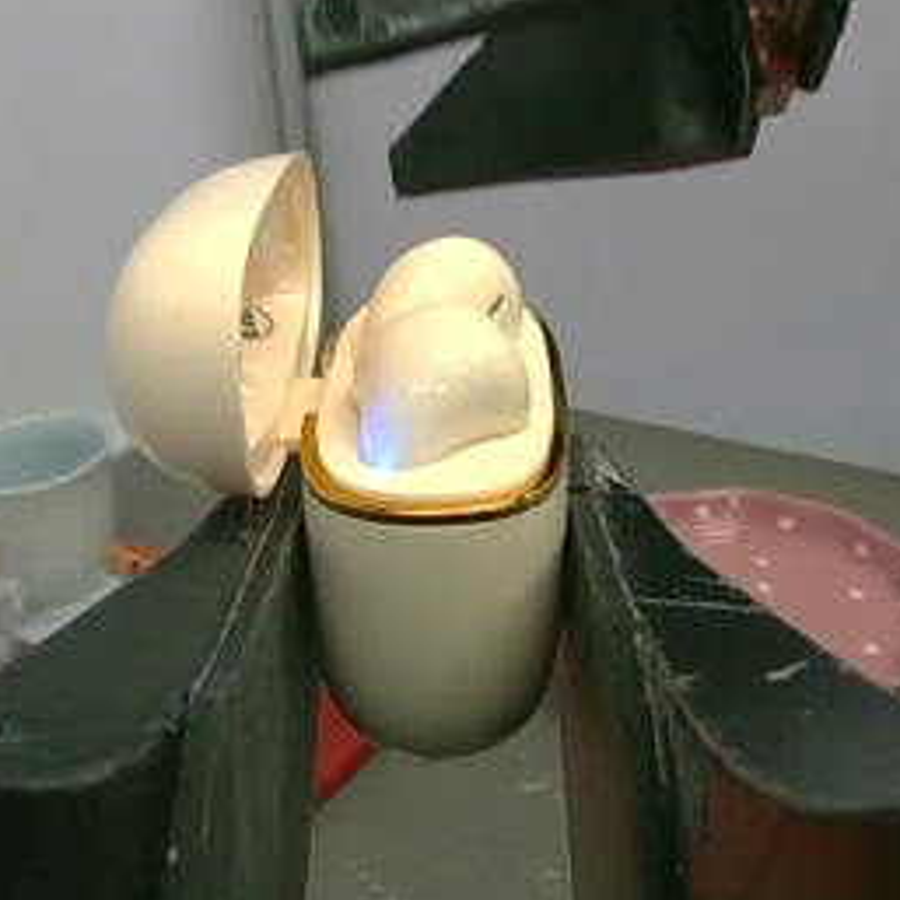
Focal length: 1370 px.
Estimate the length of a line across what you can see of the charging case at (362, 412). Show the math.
True size ≈ 5.2 cm
Edge pixels: (189, 188), (551, 656)
Apparent size = sqrt((551 - 189)^2 + (656 - 188)^2) = 592 px
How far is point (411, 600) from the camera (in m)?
0.108
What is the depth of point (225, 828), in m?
0.077
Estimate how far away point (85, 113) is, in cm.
87.6
